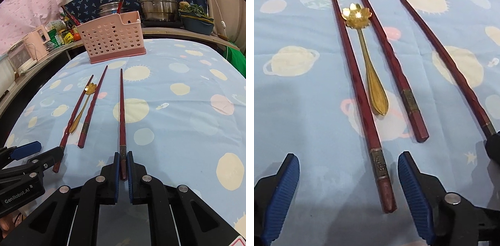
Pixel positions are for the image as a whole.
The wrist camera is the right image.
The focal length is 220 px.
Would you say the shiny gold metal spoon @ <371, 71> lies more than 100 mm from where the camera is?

yes

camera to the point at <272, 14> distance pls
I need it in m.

0.183 m

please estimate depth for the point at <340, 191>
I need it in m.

0.125 m

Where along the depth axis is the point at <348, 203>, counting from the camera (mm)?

122 mm

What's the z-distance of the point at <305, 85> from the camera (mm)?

153 mm

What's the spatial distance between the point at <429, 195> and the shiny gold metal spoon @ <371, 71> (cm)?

11.1 cm

